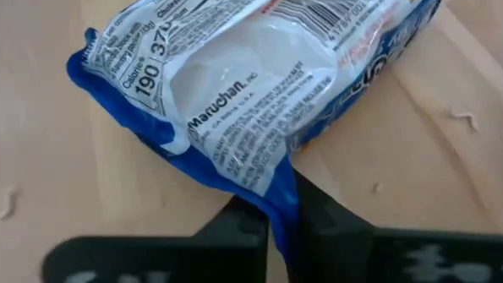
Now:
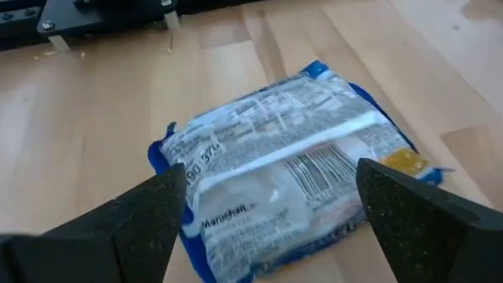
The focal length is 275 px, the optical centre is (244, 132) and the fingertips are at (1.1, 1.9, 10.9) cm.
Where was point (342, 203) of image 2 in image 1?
[363, 32]
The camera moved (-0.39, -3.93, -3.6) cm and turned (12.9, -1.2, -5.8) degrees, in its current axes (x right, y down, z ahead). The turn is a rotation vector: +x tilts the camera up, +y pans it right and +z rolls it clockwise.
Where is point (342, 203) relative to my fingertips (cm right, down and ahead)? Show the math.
In image 1: (363, 32)
Lens distortion: small
With the camera's turn undone = (363, 32) rotated by (-12.9, 1.2, 5.8) degrees = (370, 109)
Parallax in y = 109 - 203 = -94 px
Pixels from centre = 109 - 132 = -23 px
Depth = (focal length * move down - pixels from centre * move ahead) / parallax = (275 * (-3.93) - (-23) * (-3.6)) / (-94) = (-1080.75 - 82.8) / (-94) = -1163.55 / (-94) = 12.4 cm
Right of the camera = (x - centre x) * depth / focal length = (342 - 244) * 12.4 / 275 = 4.4 cm
Down from the camera = (y - centre y) * depth / focal length = (203 - 132) * 12.4 / 275 = 3.2 cm
Offset = (right, down, depth) - fingertips = (4.4, 3.2, 12.4) - (1.1, 1.9, 10.9) = (3.3, 1.3, 1.5) cm
Between the fingers? maybe
